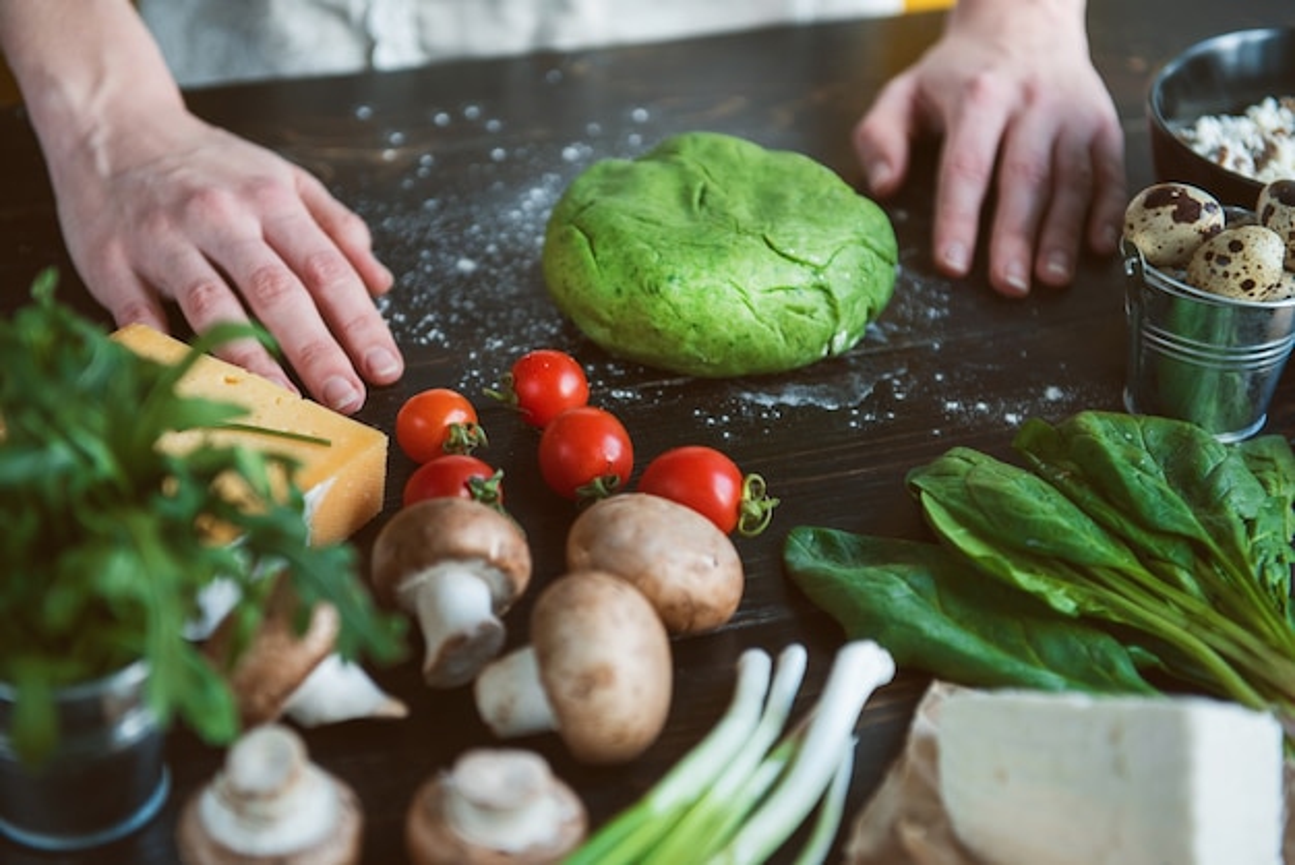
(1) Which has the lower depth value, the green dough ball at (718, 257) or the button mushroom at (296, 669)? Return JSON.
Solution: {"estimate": "button mushroom"}
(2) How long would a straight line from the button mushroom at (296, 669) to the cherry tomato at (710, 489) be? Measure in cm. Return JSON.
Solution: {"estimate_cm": 16.0}
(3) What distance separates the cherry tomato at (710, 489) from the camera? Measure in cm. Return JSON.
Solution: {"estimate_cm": 72.2}
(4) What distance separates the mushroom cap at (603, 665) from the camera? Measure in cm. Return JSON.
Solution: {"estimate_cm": 61.9}
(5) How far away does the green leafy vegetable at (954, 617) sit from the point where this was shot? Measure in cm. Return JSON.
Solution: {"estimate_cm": 68.6}
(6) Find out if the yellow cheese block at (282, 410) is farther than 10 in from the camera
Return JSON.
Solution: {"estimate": true}
